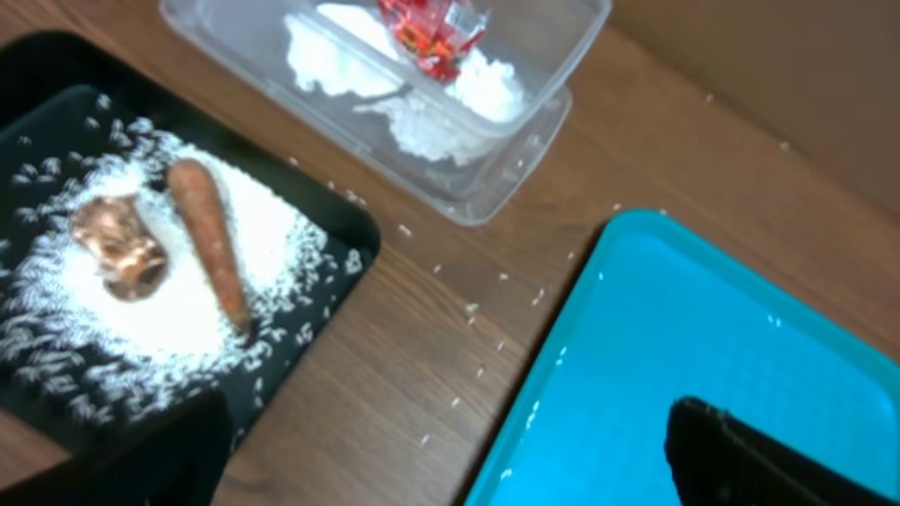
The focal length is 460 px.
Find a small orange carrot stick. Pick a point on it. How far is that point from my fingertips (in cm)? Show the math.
Where the fingertips would meet: at (446, 416), depth ~ 9.5 cm
Small orange carrot stick: at (191, 184), depth ~ 28.5 cm
Forward = object depth - fingertip depth = 28.5 - 9.5 = 19.0 cm
Right of the fingertips ~ -16.2 cm
Down from the fingertips ~ -7.8 cm
Distance = sqrt(forward**2 + right**2 + down**2) = sqrt(19.0**2 + (-16.2)**2 + (-7.8)**2) = 26.2 cm
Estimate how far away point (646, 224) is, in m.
0.384
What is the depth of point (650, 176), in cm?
42.5
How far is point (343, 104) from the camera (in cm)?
36.0
